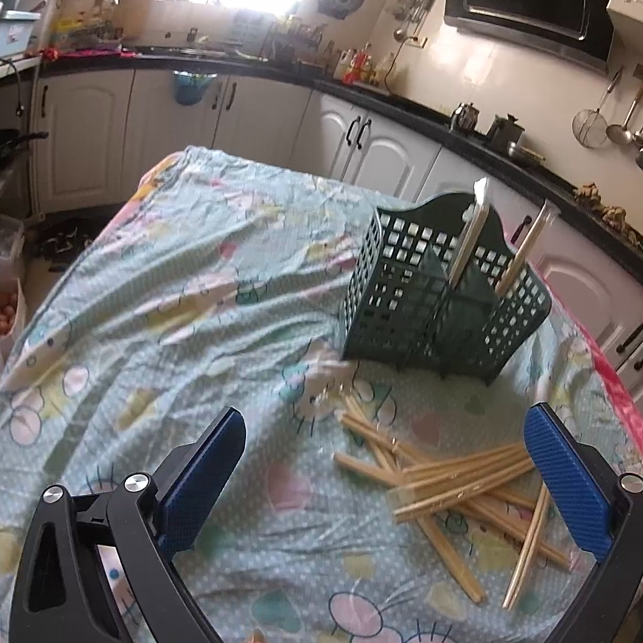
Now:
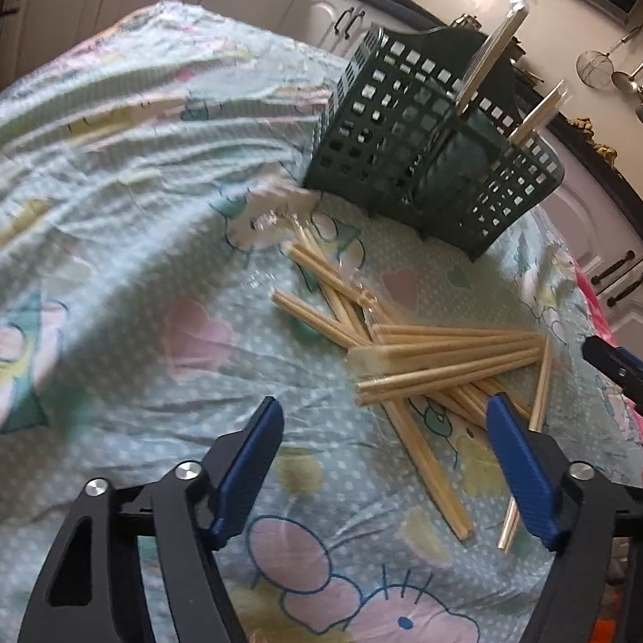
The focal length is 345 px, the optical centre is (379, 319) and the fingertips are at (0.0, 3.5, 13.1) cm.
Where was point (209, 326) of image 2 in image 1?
[294, 480]
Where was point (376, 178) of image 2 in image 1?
[398, 342]
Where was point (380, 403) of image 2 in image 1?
[412, 519]
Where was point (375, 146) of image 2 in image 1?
[396, 315]
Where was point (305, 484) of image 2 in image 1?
[364, 573]
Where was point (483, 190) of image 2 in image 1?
[487, 333]
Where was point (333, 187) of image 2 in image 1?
[367, 354]
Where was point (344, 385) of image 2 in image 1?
[387, 509]
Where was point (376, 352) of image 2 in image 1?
[405, 489]
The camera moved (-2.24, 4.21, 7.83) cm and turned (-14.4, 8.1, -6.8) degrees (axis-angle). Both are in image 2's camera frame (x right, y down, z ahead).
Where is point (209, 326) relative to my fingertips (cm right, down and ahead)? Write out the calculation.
Match in image 1: (294, 480)
Lens distortion: too large to triangulate
Depth ≈ 13.5 cm
Right of the camera ≈ -7.3 cm
Down from the camera ≈ 0.3 cm
From the fingertips = (right, down, depth) − fingertips = (-7.3, 0.3, 13.5) − (0.0, 3.5, 13.1) = (-7.3, -3.2, 0.4) cm
Between the fingers? no
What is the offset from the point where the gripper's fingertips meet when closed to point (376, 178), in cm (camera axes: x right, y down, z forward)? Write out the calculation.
Match in image 1: (398, 342)
Lens distortion: too large to triangulate
Depth ≈ 22.5 cm
Right of the camera ≈ -0.3 cm
Down from the camera ≈ -9.8 cm
From the fingertips = (right, down, depth) − fingertips = (-0.3, -9.8, 22.5) − (0.0, 3.5, 13.1) = (-0.3, -13.3, 9.4) cm
Between the fingers? no
